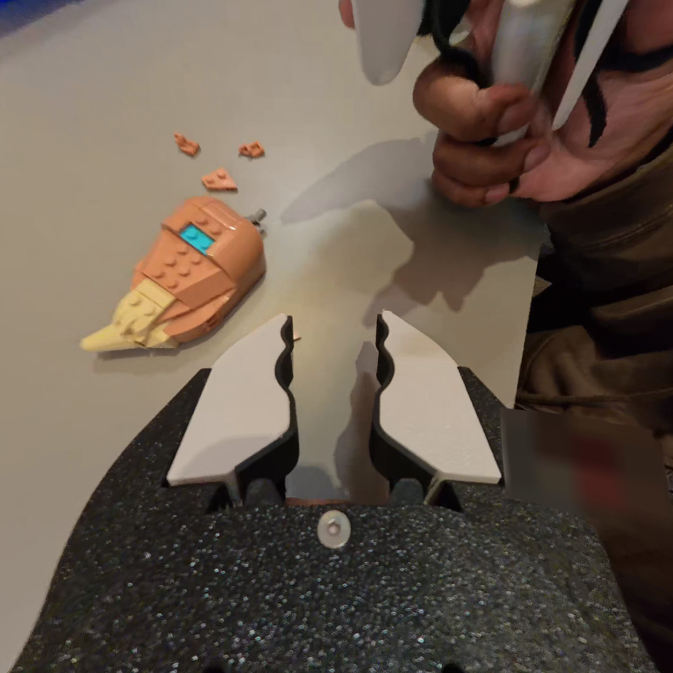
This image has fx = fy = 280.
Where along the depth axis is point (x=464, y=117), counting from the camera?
~12.9 centimeters.
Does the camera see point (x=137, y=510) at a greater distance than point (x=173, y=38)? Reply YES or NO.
NO.
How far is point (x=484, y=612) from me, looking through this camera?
~4.1 centimeters.
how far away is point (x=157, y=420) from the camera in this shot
~7.5 centimeters.
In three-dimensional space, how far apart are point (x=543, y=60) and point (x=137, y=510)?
~20.9 centimeters.
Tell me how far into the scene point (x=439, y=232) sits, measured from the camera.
~20.2 centimeters.
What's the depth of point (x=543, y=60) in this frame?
~12.1 centimeters.
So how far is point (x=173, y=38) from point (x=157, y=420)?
~27.1 centimeters.
